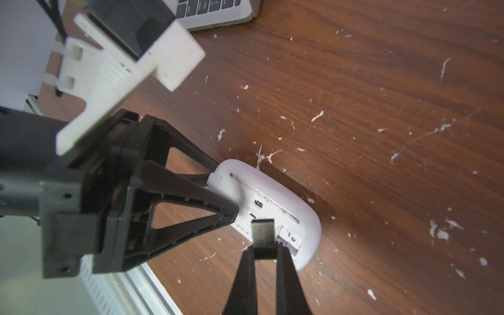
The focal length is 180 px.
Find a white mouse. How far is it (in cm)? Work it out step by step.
Location: (264, 200)
Endpoints: (210, 174), (317, 247)
Span in the image = √((317 - 210)² + (247 - 174)²) = 130 px
Real span ≈ 10.7 cm
Depth = focal length × real span / span in the image = 180 × 10.7 / 130 = 14.8 cm
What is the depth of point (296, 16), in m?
0.175
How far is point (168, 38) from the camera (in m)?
0.094
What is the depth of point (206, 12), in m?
0.214
